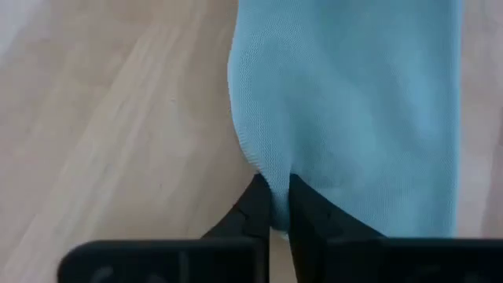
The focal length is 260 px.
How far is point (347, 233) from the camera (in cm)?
6.0
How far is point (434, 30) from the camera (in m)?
0.110
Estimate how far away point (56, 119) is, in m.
0.097
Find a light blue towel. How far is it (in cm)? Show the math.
Pixel: (344, 64)
Opposite edges: (233, 118), (458, 118)
Apparent span = 458 - 233 = 225 px
Actual span ~ 9.4 cm
Distance = focal length * actual span / apparent span = 260 * 9.4 / 225 = 10.9 cm
